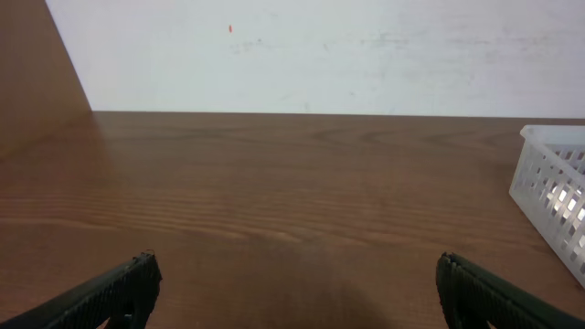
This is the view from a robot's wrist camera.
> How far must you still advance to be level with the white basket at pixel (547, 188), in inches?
Approximately 7.5 inches.
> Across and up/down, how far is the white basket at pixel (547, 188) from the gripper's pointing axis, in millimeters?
Shift 259 millimeters right and 82 millimeters down.
